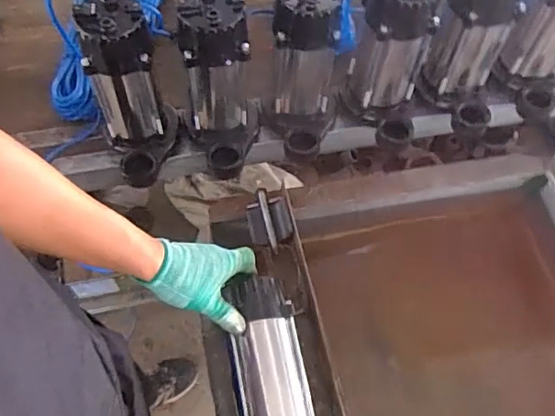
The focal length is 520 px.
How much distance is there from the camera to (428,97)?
2.934 feet

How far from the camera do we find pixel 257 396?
58.9cm

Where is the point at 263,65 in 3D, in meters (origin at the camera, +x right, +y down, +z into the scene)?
(-0.025, -0.250, 0.943)

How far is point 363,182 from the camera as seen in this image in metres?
0.840

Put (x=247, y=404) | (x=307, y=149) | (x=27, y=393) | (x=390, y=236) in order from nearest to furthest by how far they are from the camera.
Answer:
(x=27, y=393) → (x=247, y=404) → (x=307, y=149) → (x=390, y=236)

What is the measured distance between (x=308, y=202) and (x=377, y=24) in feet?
0.873

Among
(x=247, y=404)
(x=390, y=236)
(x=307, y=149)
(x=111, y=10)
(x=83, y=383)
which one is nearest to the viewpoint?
(x=83, y=383)

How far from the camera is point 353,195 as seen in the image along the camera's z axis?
32.60 inches

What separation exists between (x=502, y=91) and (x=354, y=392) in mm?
574

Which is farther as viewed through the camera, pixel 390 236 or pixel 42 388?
pixel 390 236

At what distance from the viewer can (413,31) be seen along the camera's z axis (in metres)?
0.745

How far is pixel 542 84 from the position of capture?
0.919m

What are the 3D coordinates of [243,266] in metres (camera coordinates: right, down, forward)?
(-0.042, 0.071, 0.632)

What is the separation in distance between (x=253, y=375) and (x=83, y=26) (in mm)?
477

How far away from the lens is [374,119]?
85.2 cm

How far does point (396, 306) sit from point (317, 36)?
0.492 m

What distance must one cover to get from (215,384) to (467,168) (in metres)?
0.515

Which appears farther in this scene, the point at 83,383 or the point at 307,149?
the point at 307,149

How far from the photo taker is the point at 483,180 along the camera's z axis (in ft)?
2.786

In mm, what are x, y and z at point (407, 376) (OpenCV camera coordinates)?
(229, 296, 910)

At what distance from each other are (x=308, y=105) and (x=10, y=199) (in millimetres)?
512

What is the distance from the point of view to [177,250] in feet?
1.891

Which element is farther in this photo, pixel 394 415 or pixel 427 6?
pixel 394 415
